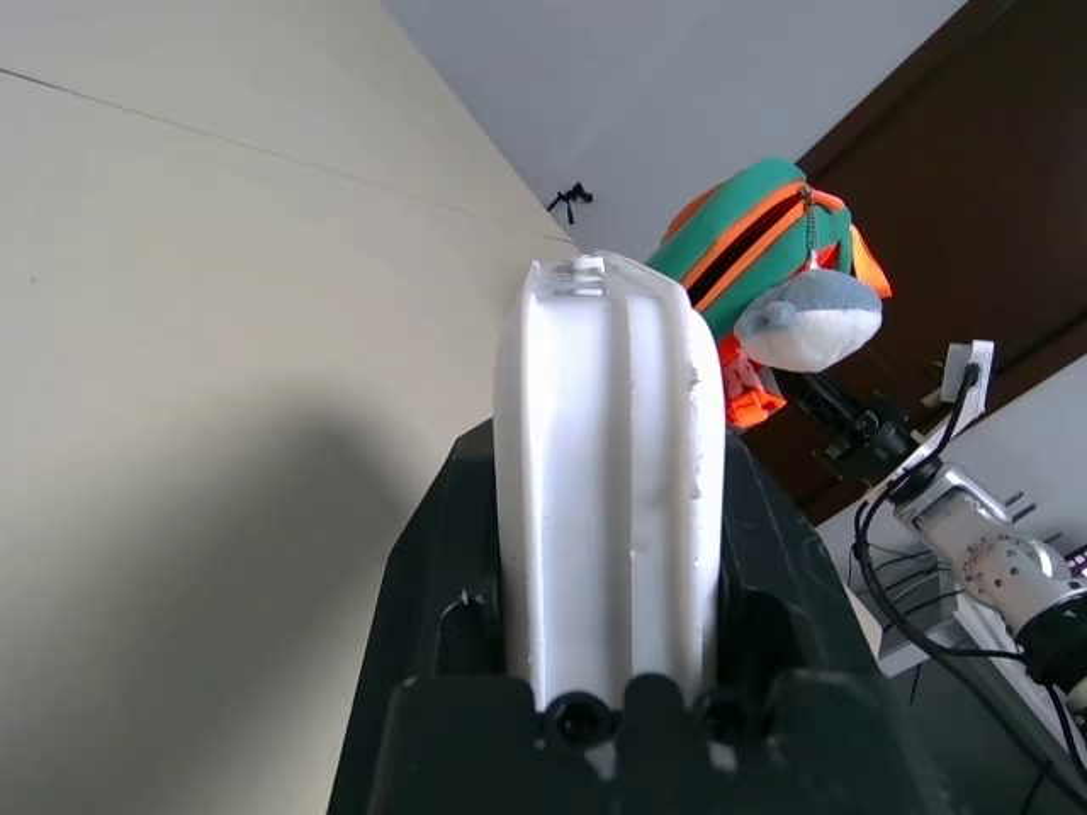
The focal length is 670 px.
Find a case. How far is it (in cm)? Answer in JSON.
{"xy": [603, 477], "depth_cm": 8.3}
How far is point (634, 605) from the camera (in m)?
0.082
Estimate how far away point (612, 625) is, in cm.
8.3
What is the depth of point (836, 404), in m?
0.525
